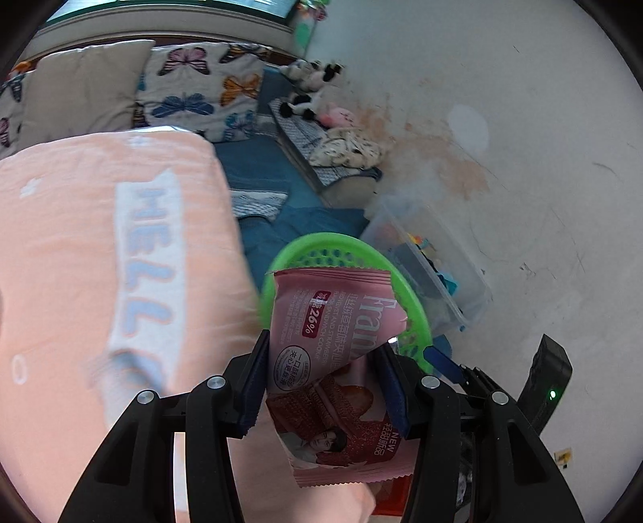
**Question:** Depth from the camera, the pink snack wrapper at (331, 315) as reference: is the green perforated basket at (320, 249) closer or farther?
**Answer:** farther

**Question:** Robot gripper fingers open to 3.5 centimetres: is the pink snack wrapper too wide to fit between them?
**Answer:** yes

